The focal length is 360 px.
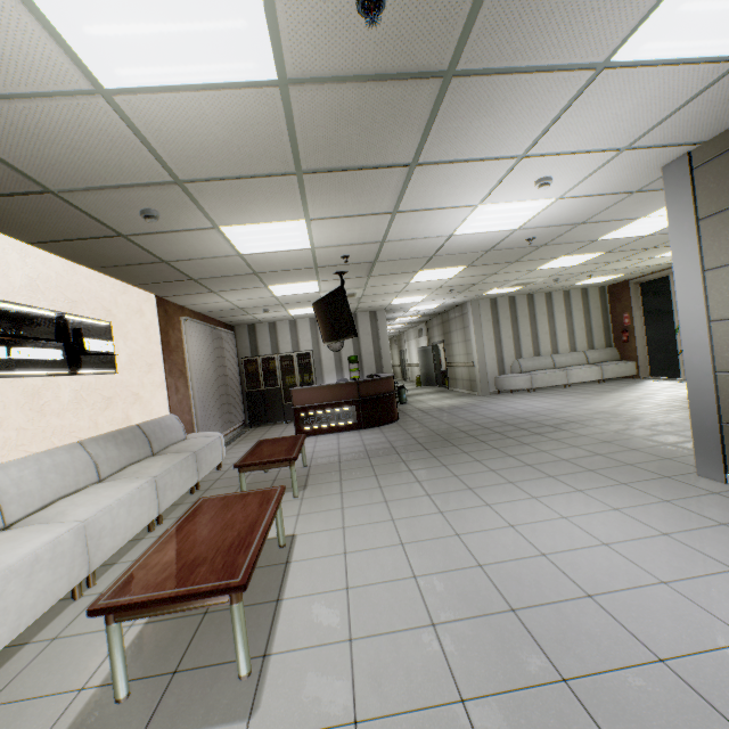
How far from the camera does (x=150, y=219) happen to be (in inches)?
137

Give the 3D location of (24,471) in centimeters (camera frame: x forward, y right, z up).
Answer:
(331, -309, -97)

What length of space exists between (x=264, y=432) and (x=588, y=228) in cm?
876

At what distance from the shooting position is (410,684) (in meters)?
1.81

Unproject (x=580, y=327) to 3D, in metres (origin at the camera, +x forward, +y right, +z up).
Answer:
(12.84, 7.61, 1.30)

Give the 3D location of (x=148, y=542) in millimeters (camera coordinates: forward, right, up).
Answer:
(3836, -2272, -1876)

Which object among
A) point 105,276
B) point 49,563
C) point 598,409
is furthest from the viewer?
point 598,409

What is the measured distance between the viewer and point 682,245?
12.2ft

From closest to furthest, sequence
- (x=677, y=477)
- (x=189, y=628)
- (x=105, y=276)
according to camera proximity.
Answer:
(x=189, y=628) → (x=677, y=477) → (x=105, y=276)

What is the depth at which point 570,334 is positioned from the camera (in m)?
12.8

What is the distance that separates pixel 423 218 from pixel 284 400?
8.19m

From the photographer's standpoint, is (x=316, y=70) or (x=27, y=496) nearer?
(x=316, y=70)

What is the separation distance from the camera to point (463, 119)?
266 cm

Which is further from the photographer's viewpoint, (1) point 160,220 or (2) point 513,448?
(2) point 513,448

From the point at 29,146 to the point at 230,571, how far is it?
3.00m

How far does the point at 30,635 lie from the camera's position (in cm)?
255

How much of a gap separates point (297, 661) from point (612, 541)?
2.45 m

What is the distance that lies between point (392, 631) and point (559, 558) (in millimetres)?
1391

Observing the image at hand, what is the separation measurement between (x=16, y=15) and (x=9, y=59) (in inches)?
11.9

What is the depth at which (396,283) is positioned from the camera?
8148 mm

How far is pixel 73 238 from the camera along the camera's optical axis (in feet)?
12.7

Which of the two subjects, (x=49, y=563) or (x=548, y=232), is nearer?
(x=49, y=563)

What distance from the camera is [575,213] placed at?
4.98 m
